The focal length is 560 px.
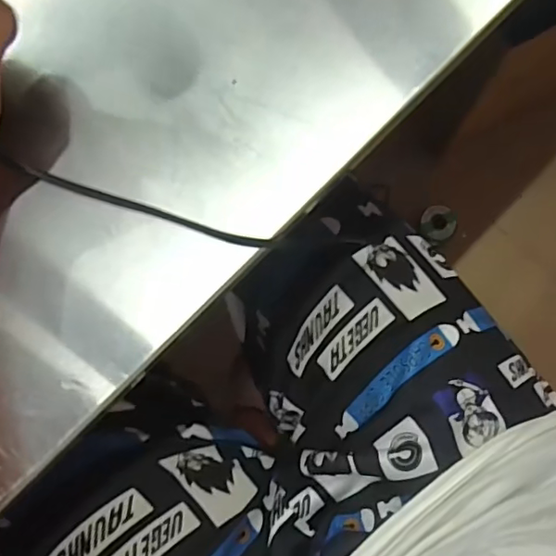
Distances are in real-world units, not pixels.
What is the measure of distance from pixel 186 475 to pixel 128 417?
58 mm

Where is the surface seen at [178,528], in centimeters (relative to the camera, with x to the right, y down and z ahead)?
(-6.5, 17.1, 38.5)

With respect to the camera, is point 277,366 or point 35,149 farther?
point 277,366

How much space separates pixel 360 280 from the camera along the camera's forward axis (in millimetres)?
412

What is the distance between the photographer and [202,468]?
1.351ft

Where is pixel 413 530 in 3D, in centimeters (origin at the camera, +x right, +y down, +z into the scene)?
(9.0, 16.7, 34.8)

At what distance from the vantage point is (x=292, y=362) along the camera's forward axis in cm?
43.2

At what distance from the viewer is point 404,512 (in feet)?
1.171

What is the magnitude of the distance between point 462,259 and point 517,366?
0.662 meters

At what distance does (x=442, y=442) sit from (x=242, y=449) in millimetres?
162

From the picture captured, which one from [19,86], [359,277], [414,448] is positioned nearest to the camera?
[19,86]

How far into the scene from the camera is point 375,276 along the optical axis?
1.351ft

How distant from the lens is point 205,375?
74.8 cm

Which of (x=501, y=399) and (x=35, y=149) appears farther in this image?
(x=501, y=399)

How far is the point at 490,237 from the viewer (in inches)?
41.08

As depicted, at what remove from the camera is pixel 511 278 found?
106.8 cm

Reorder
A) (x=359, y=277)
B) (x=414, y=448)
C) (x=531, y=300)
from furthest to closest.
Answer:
1. (x=531, y=300)
2. (x=359, y=277)
3. (x=414, y=448)

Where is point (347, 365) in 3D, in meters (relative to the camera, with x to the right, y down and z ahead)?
(0.053, 0.065, 0.404)

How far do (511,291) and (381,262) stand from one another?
76.3 cm

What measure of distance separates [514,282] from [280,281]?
0.789m

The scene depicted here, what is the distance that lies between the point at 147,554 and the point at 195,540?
3.1cm

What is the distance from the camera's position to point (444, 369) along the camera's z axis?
380mm

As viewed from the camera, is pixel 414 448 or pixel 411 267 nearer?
pixel 414 448
